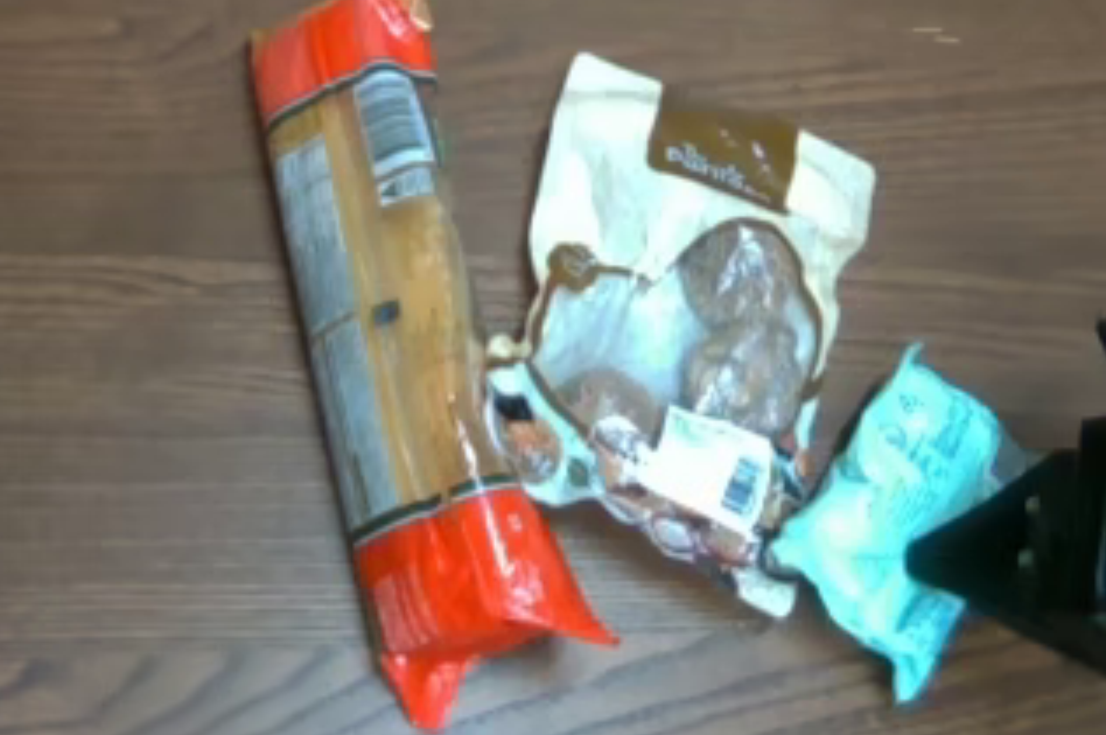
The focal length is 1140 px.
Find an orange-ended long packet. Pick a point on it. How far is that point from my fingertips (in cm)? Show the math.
Where the fingertips would meet: at (542, 727), depth ≈ 9.5 cm
Orange-ended long packet: at (460, 561), depth ≈ 38.9 cm
Forward = object depth - fingertip depth = 38.9 - 9.5 = 29.4 cm
Right of the fingertips ≈ -3.1 cm
Down from the fingertips ≈ 4.7 cm
Distance = sqrt(forward^2 + right^2 + down^2) = sqrt(29.4^2 + (-3.1)^2 + 4.7^2) = 29.9 cm
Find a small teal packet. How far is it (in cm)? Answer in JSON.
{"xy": [911, 477], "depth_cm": 46.1}
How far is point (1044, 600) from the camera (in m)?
0.380
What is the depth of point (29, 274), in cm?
45.3
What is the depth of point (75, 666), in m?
0.400
